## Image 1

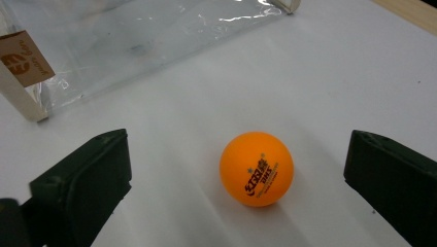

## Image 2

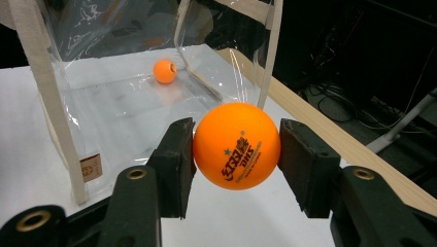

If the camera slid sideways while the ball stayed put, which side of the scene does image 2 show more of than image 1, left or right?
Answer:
Right
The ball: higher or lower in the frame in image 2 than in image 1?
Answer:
Higher
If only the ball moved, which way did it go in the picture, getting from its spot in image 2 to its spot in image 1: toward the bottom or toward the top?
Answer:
Toward the bottom
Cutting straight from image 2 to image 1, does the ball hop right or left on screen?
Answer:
Right
